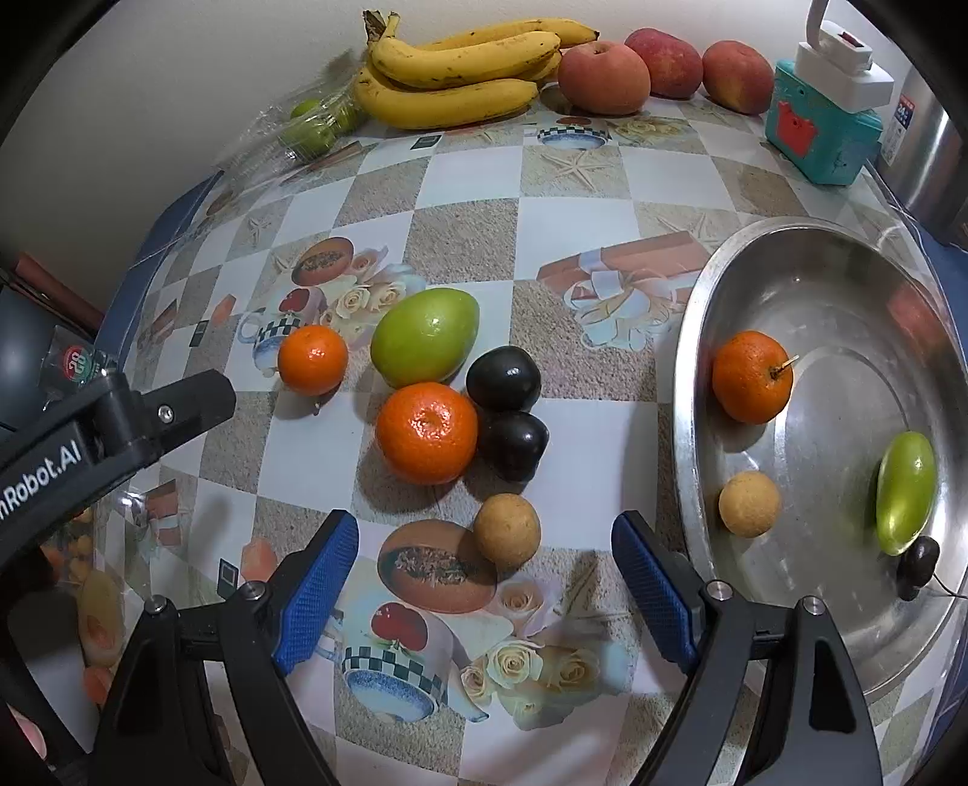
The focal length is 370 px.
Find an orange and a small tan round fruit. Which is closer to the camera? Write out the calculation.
Orange: at (425, 424), depth: about 13.2 cm
Small tan round fruit: at (751, 500), depth: about 10.6 cm
Comparison: 10.6 < 13.2
Closer: small tan round fruit
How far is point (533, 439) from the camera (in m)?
0.13
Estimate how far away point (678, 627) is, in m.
0.06
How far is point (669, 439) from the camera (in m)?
0.14
